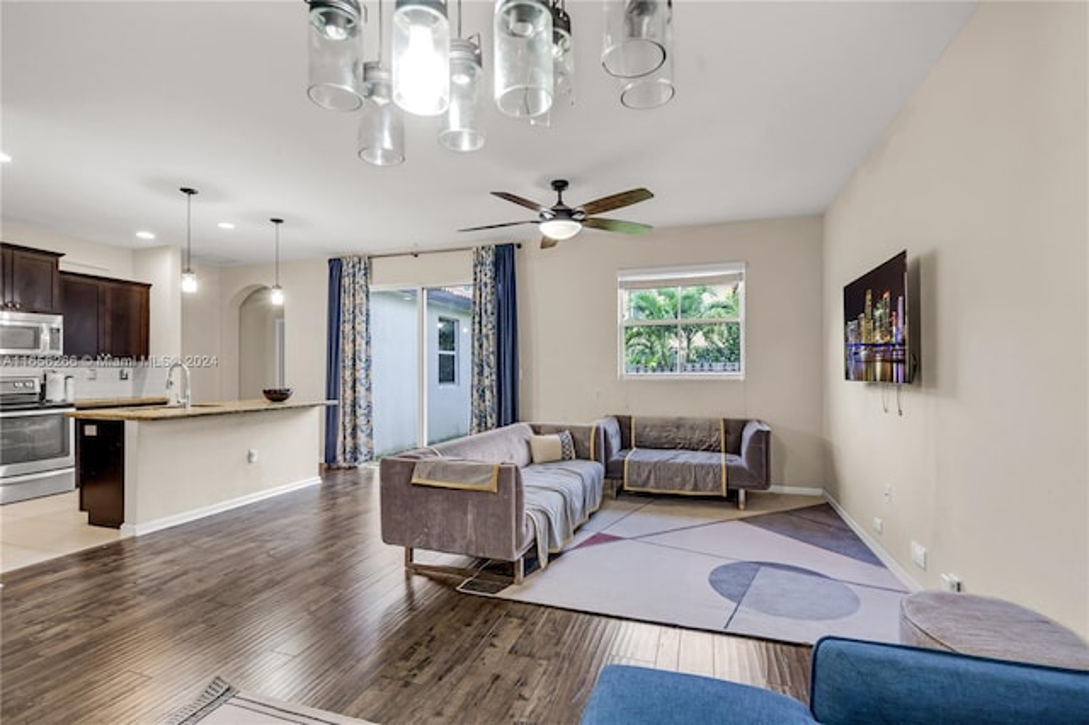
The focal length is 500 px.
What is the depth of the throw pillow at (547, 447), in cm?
487.1
